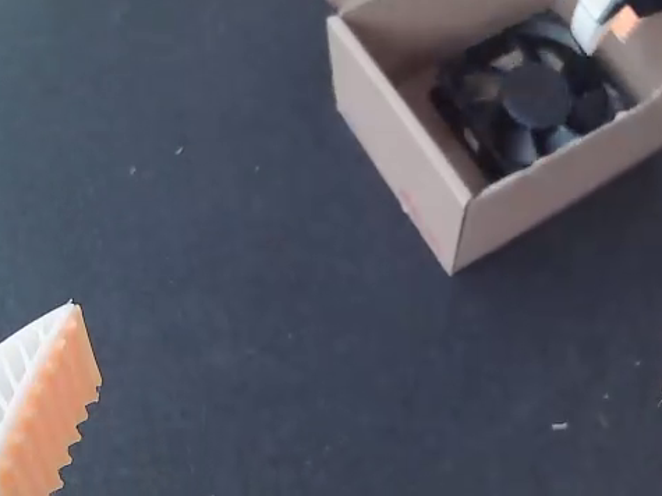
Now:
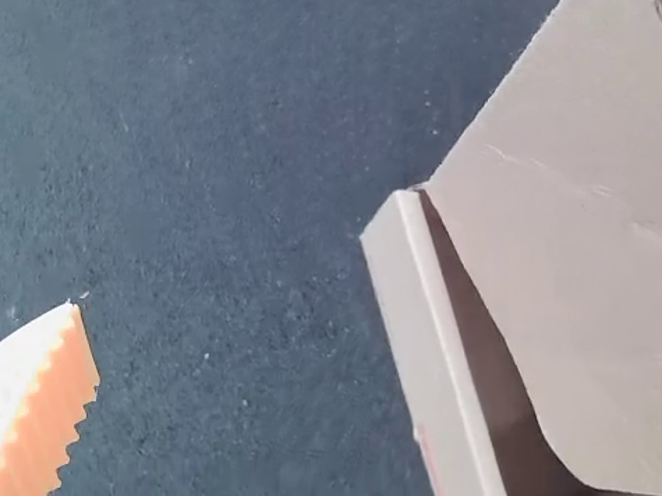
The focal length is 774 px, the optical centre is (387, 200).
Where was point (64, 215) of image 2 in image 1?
[161, 115]
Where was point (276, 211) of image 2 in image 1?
[287, 88]
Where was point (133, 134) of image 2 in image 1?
[198, 68]
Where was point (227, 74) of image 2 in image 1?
[248, 31]
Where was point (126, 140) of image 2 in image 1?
[194, 72]
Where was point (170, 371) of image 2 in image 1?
[234, 179]
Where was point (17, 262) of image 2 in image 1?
[133, 145]
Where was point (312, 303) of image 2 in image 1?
[315, 128]
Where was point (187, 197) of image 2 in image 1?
[234, 91]
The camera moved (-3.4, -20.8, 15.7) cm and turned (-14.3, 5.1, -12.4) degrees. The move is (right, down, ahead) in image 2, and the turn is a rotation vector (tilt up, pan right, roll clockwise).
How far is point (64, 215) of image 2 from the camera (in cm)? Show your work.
Same point in image 1: (161, 115)
Lens distortion: too large to triangulate
Estimated depth ≈ 27.3 cm
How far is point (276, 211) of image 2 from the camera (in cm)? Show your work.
Same point in image 1: (287, 88)
Lens distortion: small
With the camera's turn undone = (287, 88) rotated by (14.3, -5.1, 12.4) degrees = (257, -152)
Disparity in y = -152 - 211 = -363 px
Pixels from centre = -152 - 200 = -352 px
Depth = (focal length * move down - pixels from centre * move ahead) / disparity = (774 * (-20.8) - (-352) * 15.7) / (-363) = (-16099.2 - (-5526.4)) / (-363) = -10572.8 / (-363) = 29.1 cm
